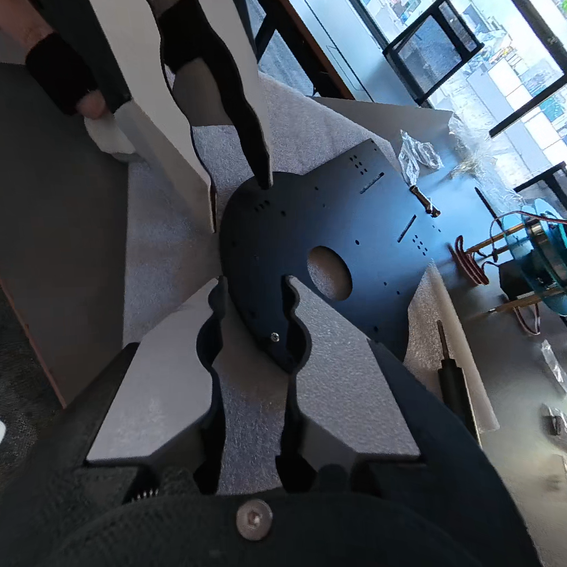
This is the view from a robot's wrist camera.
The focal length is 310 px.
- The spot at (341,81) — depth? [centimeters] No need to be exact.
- 146 centimeters
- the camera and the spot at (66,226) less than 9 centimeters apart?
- no
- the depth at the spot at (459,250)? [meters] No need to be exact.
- 0.36 meters
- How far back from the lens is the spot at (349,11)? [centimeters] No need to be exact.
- 200 centimeters
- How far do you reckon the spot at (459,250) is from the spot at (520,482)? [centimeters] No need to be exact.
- 23 centimeters
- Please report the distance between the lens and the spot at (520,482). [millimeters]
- 248 millimeters
